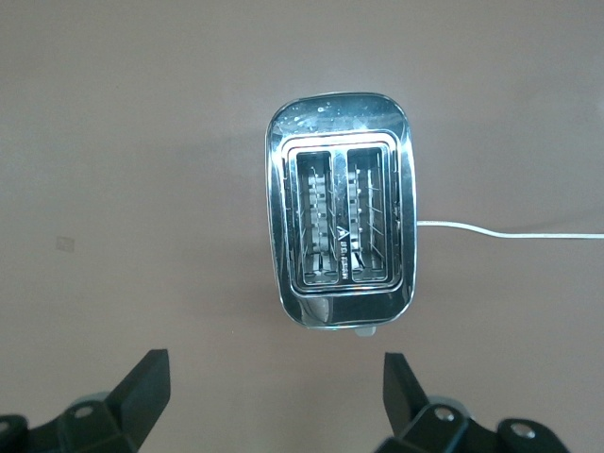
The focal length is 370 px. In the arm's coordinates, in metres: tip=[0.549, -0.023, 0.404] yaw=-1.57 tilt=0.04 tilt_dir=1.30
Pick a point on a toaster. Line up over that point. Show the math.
Toaster: at (340, 231)
Where the gripper would land: (301, 261)
Gap right in the picture ≈ 0.041 m
Gap up in the picture ≈ 0.032 m
Picture right, in the arm's axes = (cos(yaw), sin(yaw)) = (cos(-1.57), sin(-1.57)) = (0.001, -1.000)
Picture up, in the arm's axes = (-sin(yaw), cos(yaw)) = (1.000, 0.001)
Move = gap right × picture right + gap up × picture up = 0.041 × (0.001, -1.000) + 0.032 × (1.000, 0.001) = (0.032, -0.041) m
New position = tip + move = (0.549, -0.023) + (0.032, -0.041) = (0.581, -0.064) m
Distance to move = √(0.032² + (-0.041)²) = 0.052 m
Lined up before moving (within 0.02 m)? 0.052 ≥ 0.02, so no
